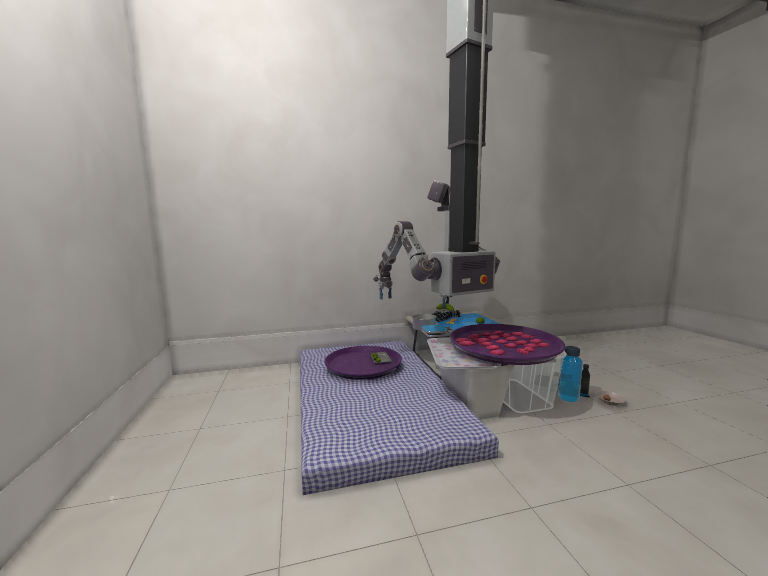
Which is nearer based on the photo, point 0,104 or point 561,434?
point 0,104

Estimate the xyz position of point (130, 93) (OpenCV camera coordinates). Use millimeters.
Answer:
(-1390, -1067, 1859)

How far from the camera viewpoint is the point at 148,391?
6.125 ft

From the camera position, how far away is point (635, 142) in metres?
2.819

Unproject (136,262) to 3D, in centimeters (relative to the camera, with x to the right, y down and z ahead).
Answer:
(-133.2, -13.7, 182.5)

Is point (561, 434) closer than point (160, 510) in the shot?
No

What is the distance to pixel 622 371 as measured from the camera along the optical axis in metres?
2.187

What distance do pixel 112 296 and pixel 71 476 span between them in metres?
0.742

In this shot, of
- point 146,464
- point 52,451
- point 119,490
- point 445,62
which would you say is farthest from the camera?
point 445,62

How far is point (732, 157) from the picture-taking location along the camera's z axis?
2.669 m

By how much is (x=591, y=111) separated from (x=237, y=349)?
3211 millimetres

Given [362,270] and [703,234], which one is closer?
[362,270]

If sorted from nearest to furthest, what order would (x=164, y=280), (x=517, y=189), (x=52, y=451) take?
(x=52, y=451), (x=164, y=280), (x=517, y=189)

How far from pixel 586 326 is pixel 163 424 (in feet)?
10.385

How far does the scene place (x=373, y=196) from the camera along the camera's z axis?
236.3 centimetres

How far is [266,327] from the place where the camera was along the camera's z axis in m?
2.324

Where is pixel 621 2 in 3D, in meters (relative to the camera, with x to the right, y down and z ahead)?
(1.746, -2.099, 2.493)

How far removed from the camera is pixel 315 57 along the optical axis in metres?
2.139

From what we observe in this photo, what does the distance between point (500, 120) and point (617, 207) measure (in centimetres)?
130.4

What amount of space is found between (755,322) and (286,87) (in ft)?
12.419

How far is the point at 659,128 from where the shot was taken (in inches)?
112.40

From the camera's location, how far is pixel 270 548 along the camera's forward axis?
0.990m

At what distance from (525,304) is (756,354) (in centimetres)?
160.0
